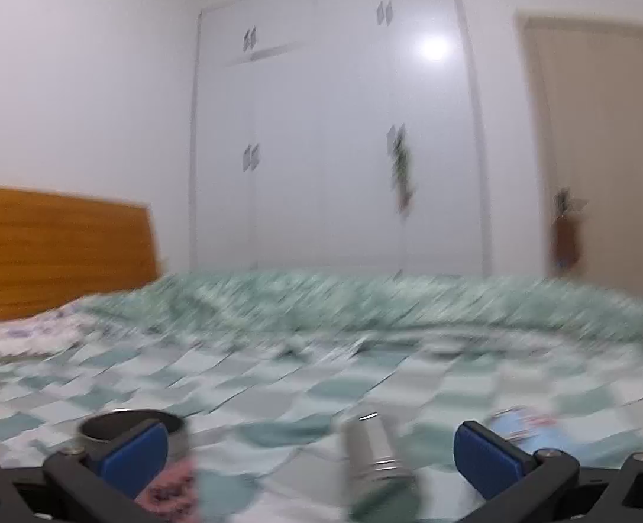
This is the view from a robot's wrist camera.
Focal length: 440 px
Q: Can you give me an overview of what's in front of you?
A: I'm looking across a bed covered with a checked sheet in green, grey and white, with a few items lying on it near my gripper. Behind the bed are a tall white wardrobe, a wooden headboard on the left and a door on the right.
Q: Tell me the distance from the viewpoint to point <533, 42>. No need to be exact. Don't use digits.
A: One hundred ninety-seven centimetres
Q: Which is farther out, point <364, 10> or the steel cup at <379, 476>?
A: Point <364, 10>
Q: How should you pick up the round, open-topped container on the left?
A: Grip its sides gently, keeping it upright.
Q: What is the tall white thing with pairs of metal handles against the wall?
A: It's a wardrobe with several white doors.
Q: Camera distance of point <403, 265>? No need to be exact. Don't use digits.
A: Two hundred nineteen centimetres
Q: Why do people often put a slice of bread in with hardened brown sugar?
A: Its moisture softens the sugar.
